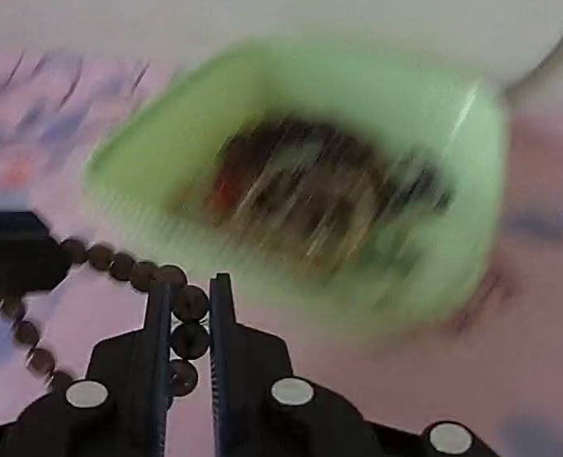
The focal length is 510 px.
[INFO] viewer distance to point column 403, row 426: 19 centimetres.
[INFO] viewer distance to point column 206, row 450: 18 centimetres.
[INFO] viewer distance to point column 248, row 72: 31 centimetres.
[INFO] viewer distance to point column 496, row 189: 21 centimetres.
[INFO] viewer distance to point column 130, row 320: 22 centimetres.
